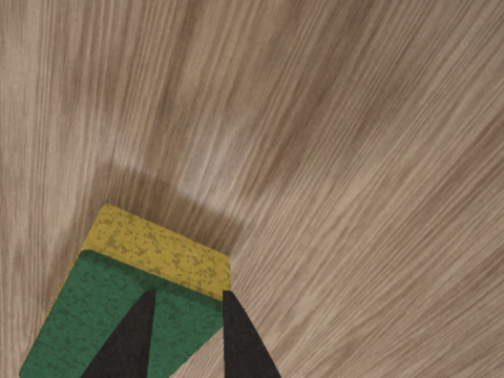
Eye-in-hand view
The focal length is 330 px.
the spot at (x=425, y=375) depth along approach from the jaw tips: 1.2 inches.
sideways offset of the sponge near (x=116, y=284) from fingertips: 1.2 inches to the left.
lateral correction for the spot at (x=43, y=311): Left.
